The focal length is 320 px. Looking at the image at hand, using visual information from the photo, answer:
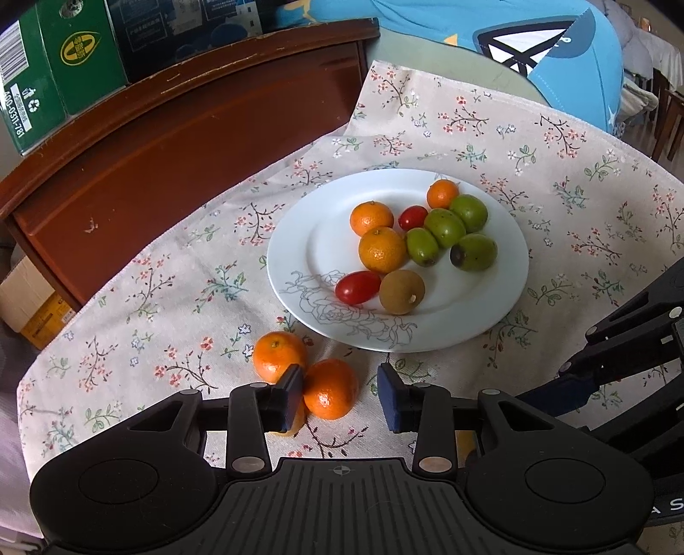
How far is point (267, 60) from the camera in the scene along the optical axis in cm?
26.0

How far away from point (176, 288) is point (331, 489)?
0.253m

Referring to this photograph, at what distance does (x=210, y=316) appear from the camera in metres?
0.228

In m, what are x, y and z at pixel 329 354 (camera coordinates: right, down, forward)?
(-0.008, 0.037, 0.198)

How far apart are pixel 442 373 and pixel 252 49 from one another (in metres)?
0.321

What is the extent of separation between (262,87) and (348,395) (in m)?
0.308

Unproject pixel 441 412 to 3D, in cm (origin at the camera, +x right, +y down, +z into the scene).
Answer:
(3.0, 3.6, 9.0)

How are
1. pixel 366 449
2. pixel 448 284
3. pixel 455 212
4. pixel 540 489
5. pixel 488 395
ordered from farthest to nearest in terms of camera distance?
pixel 455 212
pixel 448 284
pixel 366 449
pixel 488 395
pixel 540 489

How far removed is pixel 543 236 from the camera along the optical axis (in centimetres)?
23.7

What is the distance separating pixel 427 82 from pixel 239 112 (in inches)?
8.71

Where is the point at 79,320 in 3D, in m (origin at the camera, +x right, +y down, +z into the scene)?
(-0.266, 0.025, 0.240)

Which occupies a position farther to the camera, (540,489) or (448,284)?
(448,284)

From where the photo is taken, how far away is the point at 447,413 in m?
0.089

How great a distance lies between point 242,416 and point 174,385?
0.145 m

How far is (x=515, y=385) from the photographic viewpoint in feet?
0.550

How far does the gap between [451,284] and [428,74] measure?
273 mm

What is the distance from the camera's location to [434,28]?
10.09 inches

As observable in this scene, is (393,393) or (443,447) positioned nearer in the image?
(443,447)

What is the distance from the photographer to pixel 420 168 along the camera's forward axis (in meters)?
0.314

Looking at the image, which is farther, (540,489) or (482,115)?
(482,115)

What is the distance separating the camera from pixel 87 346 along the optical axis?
225 mm

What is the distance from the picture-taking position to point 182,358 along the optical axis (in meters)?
0.210

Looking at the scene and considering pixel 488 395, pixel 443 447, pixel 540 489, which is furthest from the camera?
pixel 488 395
